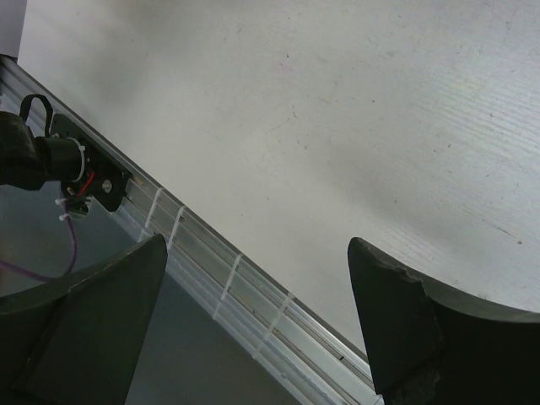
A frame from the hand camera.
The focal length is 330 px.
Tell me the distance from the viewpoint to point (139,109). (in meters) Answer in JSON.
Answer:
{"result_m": 0.432}
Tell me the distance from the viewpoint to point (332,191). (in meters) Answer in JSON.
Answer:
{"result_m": 0.306}
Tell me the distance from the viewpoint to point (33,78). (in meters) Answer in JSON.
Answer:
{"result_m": 0.570}
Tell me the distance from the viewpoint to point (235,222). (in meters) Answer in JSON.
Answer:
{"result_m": 0.367}
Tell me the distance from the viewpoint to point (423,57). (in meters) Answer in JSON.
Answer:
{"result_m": 0.256}
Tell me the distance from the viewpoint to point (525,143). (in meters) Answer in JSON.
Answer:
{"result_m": 0.228}
